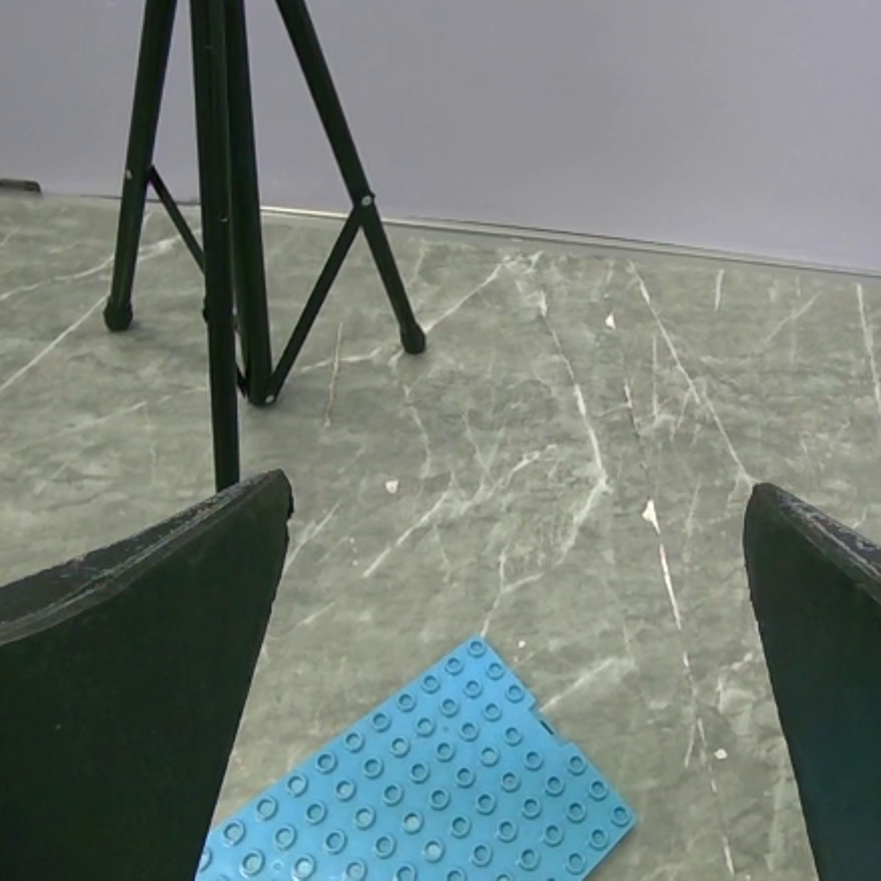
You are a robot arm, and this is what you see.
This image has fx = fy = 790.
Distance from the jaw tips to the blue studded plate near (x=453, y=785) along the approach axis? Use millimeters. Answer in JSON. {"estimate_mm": 19}
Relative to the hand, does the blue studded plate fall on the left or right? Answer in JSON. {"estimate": "left"}
